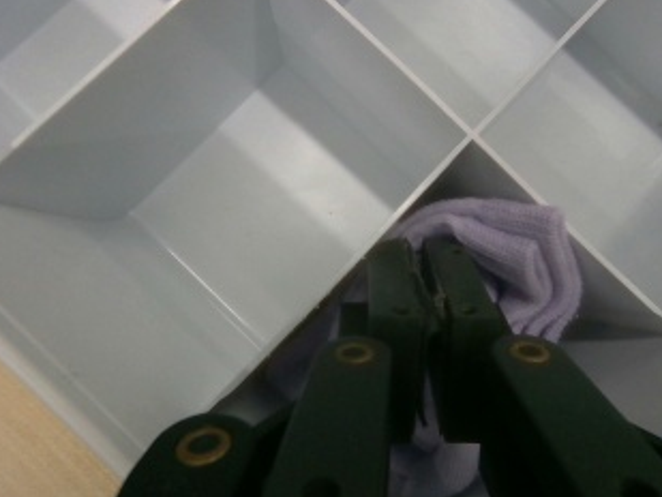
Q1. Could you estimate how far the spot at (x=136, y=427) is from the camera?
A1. 0.071 m

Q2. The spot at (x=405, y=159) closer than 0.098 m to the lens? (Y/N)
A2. N

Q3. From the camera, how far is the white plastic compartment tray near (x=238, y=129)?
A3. 0.147 m

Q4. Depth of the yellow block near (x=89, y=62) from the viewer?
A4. yellow block not visible

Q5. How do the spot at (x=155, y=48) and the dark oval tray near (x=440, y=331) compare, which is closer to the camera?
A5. no dark oval tray in this image

